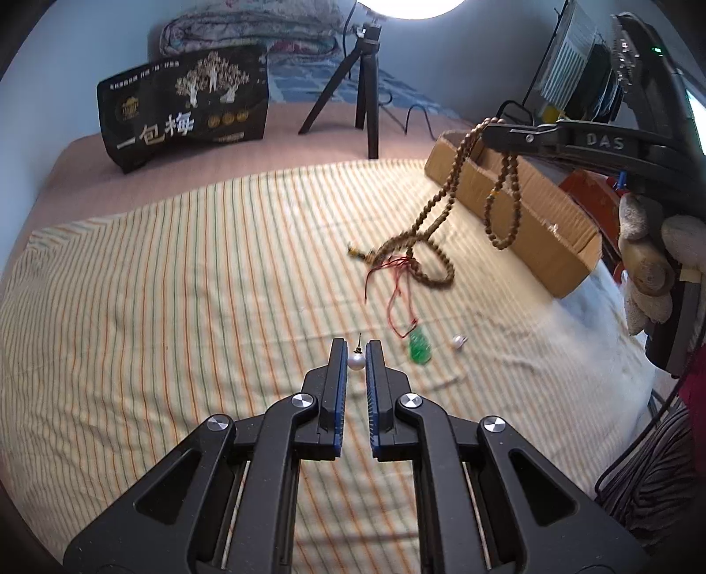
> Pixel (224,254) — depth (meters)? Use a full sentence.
The estimated depth of pixel (224,254) from the camera is 0.208m.
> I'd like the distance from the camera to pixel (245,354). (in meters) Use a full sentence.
The camera sees pixel (245,354) at a depth of 0.166m.
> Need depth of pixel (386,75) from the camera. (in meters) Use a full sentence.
Pixel (386,75) is at a depth of 0.958m.
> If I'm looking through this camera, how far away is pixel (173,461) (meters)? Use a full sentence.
In this image, the depth of pixel (173,461) is roughly 0.047m.
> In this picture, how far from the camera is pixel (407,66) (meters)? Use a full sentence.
The distance between the lens and pixel (407,66) is 1.362m.
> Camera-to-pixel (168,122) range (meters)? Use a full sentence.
Measured from the camera, pixel (168,122) is 0.235m away.
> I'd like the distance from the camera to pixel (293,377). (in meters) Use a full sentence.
From the viewpoint of this photo, pixel (293,377) is 0.166m away.
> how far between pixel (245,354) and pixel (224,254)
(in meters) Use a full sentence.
Pixel (245,354) and pixel (224,254) are 0.089m apart.
